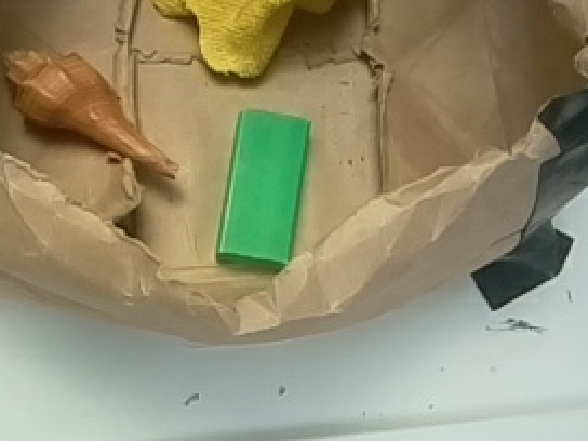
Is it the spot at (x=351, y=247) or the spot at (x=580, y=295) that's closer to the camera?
the spot at (x=351, y=247)
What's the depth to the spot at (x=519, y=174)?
19 cm
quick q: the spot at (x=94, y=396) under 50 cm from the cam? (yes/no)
yes
